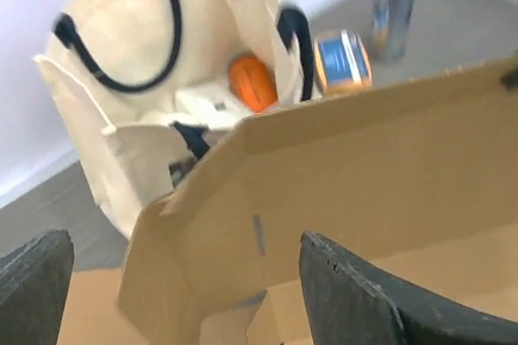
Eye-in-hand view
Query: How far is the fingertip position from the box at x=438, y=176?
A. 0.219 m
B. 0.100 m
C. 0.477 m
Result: A. 0.219 m
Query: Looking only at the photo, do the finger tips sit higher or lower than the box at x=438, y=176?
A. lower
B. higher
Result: A. lower
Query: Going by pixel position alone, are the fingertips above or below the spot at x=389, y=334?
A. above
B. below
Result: A. above
